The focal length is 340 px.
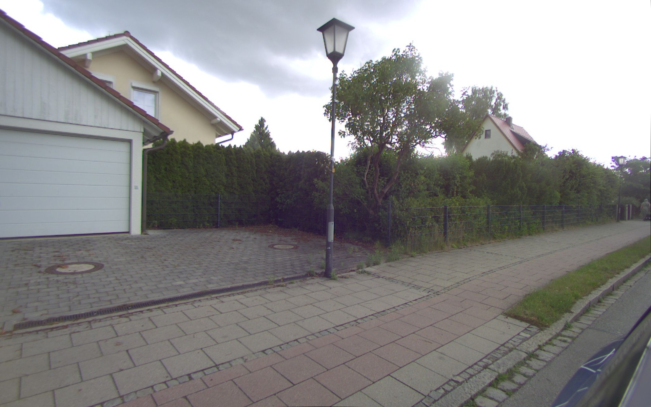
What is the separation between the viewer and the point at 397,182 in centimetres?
1102

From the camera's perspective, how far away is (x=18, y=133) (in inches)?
280

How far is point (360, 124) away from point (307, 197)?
4.74 m

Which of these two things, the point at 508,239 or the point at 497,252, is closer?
the point at 497,252

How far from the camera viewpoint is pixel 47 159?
7.45m

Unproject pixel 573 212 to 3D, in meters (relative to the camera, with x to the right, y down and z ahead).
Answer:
(12.29, 0.62, 16.41)

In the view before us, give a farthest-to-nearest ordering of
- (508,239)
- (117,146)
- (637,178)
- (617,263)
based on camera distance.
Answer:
(637,178)
(508,239)
(117,146)
(617,263)

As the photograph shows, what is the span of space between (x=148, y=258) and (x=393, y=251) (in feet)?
15.7

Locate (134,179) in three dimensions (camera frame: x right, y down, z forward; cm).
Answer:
(-466, -48, 837)

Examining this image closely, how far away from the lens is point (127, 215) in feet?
27.7

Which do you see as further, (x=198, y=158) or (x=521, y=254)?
(x=198, y=158)

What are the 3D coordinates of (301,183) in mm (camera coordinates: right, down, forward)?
(-664, -520, 11209)

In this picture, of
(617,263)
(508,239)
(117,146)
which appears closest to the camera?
(617,263)

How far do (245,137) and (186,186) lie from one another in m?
27.2

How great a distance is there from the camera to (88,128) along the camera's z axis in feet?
25.4

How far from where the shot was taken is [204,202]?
35.7 ft

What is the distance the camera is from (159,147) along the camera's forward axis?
8.84 metres

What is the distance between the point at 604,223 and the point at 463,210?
43.3ft

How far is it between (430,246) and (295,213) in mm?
4973

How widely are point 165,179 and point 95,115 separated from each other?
273 cm

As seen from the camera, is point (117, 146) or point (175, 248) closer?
point (175, 248)

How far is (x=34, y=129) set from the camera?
286 inches

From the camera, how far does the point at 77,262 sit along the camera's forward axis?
18.8 ft
